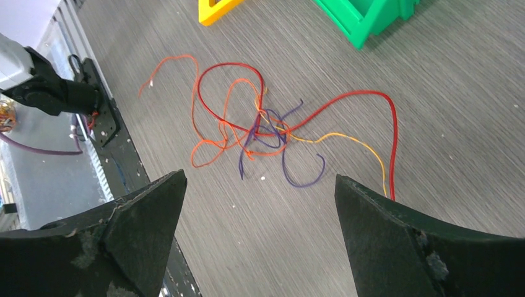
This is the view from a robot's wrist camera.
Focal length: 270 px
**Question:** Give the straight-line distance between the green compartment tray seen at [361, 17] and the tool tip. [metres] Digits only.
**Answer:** 0.20

